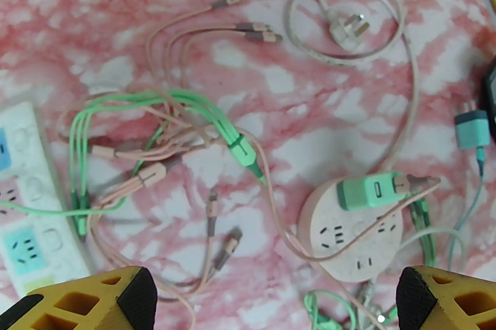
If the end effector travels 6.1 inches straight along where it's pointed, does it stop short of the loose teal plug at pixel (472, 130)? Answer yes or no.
Yes

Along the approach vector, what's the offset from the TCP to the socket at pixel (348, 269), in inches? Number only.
4.6

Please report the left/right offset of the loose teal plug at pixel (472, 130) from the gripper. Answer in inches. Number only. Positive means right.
+10.3

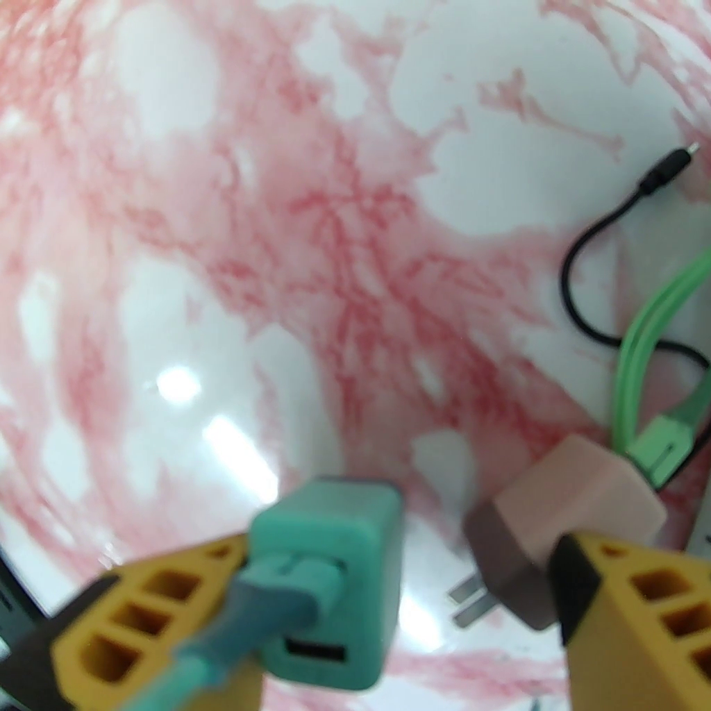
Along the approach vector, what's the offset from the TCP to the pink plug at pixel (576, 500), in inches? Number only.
0.4

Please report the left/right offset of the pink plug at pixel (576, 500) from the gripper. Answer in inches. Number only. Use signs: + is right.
+1.3

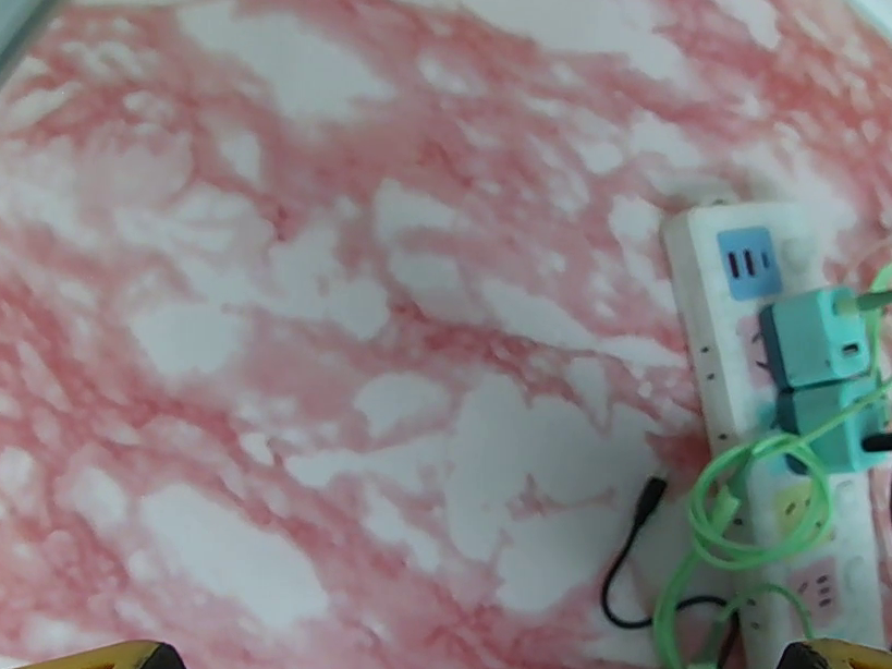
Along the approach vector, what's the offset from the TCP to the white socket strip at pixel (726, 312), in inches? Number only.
9.0

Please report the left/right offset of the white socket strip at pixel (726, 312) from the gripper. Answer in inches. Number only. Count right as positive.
+5.1

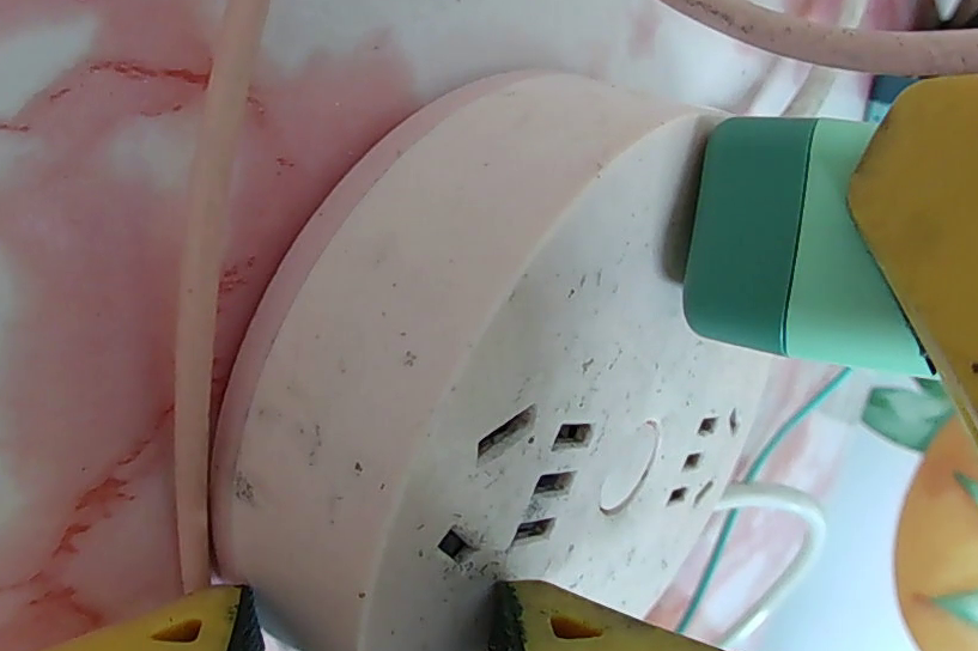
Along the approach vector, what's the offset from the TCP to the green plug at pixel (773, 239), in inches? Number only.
0.2

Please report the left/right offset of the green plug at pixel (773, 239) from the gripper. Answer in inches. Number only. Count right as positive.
+1.9

